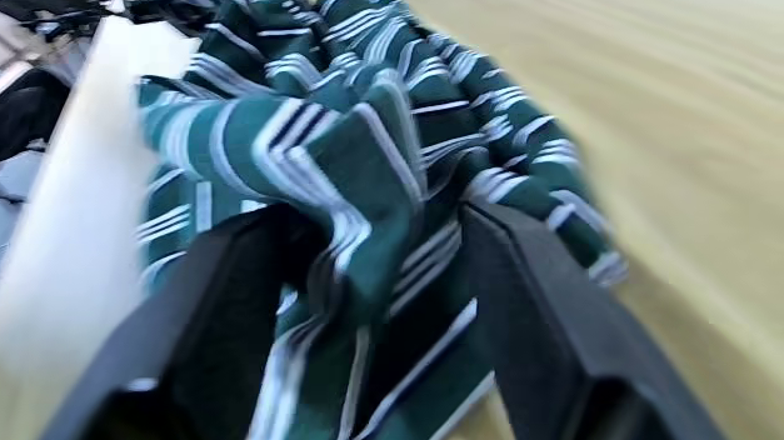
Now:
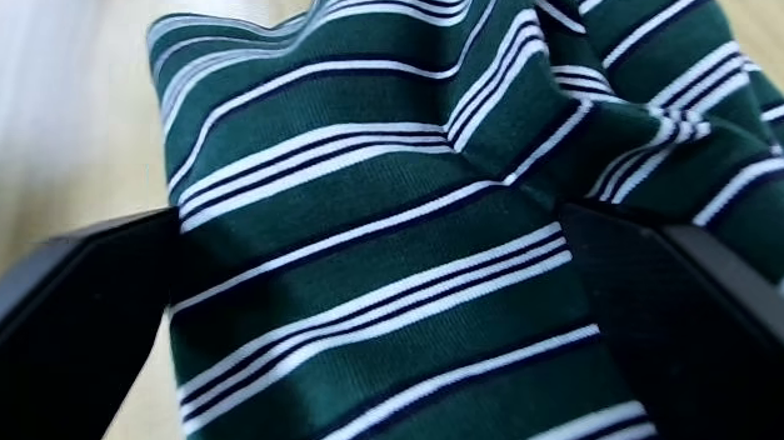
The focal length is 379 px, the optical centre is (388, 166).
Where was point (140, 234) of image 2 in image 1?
on the gripper
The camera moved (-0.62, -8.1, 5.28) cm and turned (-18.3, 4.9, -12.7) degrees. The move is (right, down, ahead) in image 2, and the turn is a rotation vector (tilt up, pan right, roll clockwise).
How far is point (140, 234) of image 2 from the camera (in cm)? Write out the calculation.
In image 1: it moves with the camera, so can't triangulate
Depth ≈ 7.7 cm
